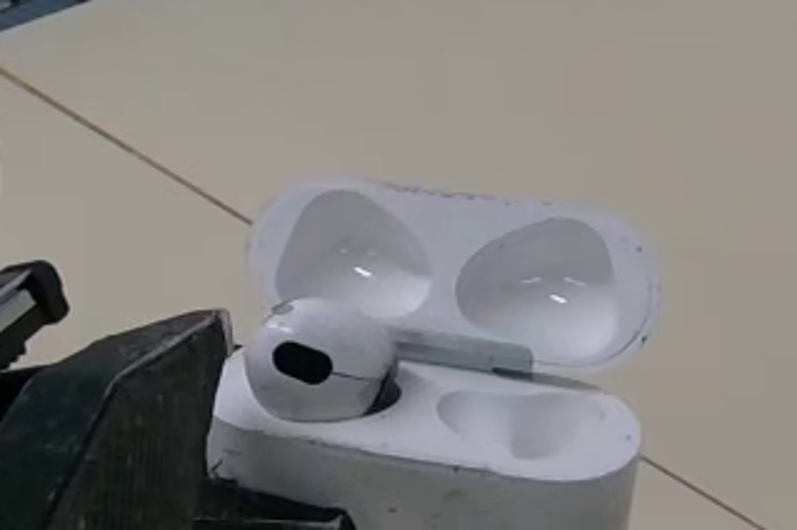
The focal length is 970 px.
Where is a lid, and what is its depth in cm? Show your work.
Pixel: (550, 278)
Edges: (250, 242), (658, 301)
Size in pixels = sqrt((658 - 250)^2 + (301 - 242)^2) = 412 px
Physical size ≈ 5.4 cm
Depth = focal length * physical size / size in pixels = 970 * 5.4 / 412 = 12.7 cm
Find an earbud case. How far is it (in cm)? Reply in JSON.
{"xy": [485, 491], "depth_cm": 11.2}
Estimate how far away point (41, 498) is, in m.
0.07
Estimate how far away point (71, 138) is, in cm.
53.2
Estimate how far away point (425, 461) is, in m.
0.11
